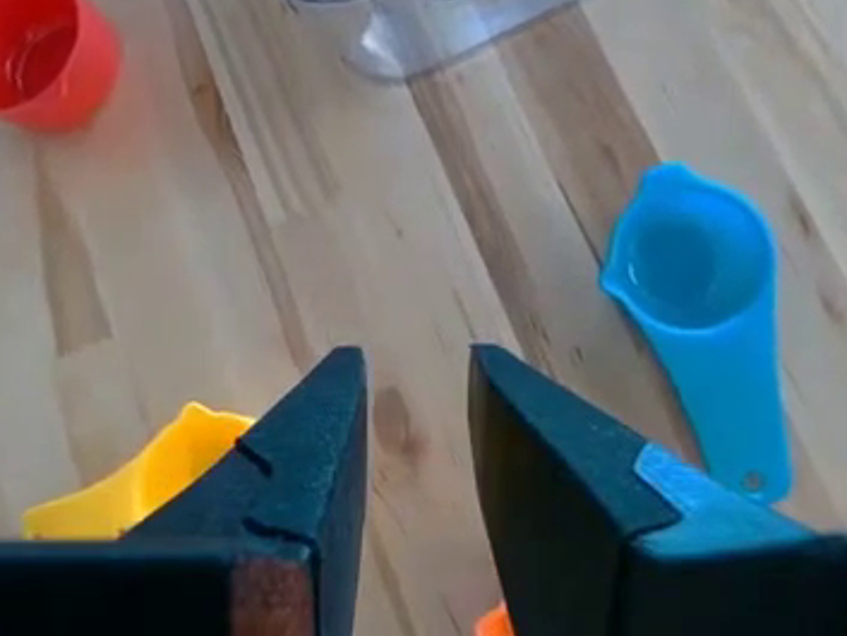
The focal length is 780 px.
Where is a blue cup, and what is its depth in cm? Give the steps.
Position in the image: (689, 274)
Edges: (641, 181), (785, 430)
Size in pixels = √((785 − 641)² + (430 − 181)²) = 288 px
True size ≈ 11.1 cm
Depth = focal length × true size ÷ size in pixels = 780 × 11.1 ÷ 288 = 30.1 cm
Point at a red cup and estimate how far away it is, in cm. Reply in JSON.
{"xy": [29, 51], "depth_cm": 42.5}
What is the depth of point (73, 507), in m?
0.340
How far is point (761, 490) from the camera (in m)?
0.306
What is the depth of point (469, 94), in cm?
36.8
